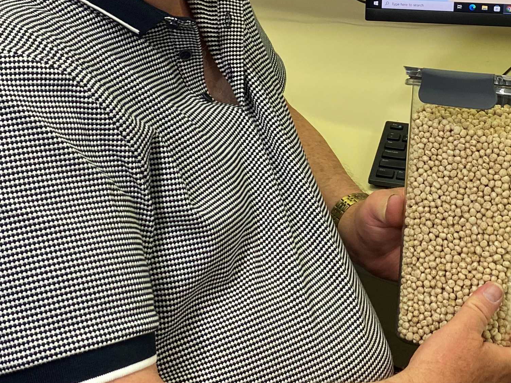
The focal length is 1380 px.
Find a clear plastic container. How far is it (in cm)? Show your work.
Location: (468, 195)
Edge pixels: (443, 324), (485, 75)
Apparent size = sqrt((485 - 443)^2 + (324 - 75)^2) = 253 px
True size: about 20.0 cm
Depth = focal length * true size / apparent size = 1380 * 20.0 / 253 = 109.1 cm
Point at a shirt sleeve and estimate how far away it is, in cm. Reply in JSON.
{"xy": [2, 234], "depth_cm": 93.6}
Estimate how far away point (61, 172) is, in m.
0.97
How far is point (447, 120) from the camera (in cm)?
108.8
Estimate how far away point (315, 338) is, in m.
1.10
